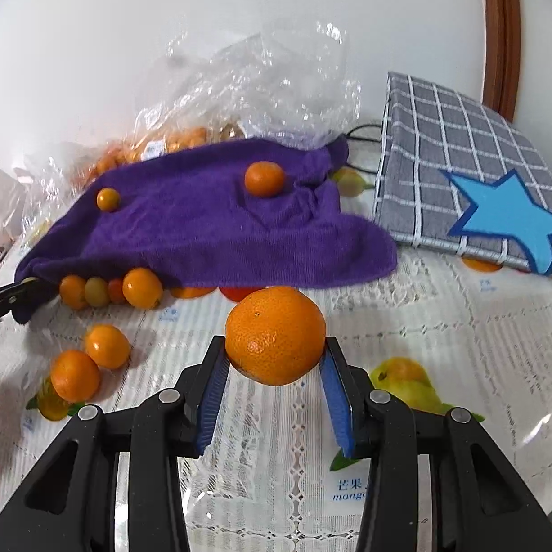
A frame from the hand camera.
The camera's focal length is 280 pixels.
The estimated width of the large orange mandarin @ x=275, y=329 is 3.8 centimetres.
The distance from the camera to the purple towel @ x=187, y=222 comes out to 27.1 centimetres.
